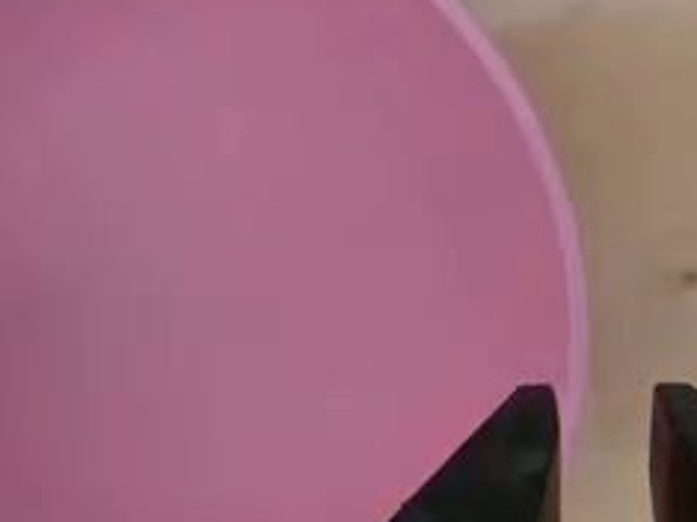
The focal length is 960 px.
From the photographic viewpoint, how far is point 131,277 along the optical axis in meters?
0.231

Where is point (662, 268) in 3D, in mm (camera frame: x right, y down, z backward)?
(71, 2, -208)

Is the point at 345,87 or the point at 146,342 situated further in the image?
the point at 146,342

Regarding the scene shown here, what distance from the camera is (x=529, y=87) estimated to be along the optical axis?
0.680ft

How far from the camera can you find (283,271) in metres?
0.224

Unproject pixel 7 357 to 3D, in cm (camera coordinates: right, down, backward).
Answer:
(-7.2, 2.1, -22.4)

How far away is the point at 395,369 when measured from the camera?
0.220m

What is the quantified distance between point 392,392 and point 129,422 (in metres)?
0.061

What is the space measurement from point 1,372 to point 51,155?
0.157 feet

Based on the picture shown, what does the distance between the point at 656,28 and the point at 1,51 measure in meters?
0.134

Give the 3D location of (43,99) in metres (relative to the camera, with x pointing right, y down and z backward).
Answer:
(-0.062, -0.034, -0.215)

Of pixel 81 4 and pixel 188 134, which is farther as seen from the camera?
pixel 188 134

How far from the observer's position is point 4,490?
0.214 metres

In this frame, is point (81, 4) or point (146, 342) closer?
point (81, 4)

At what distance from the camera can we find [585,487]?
0.221 m

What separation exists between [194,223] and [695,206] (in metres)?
0.113

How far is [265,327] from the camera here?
22.7cm

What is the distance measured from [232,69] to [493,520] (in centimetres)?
15.8

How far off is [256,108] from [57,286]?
0.199ft

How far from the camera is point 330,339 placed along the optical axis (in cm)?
22.4

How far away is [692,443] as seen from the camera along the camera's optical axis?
0.274 ft
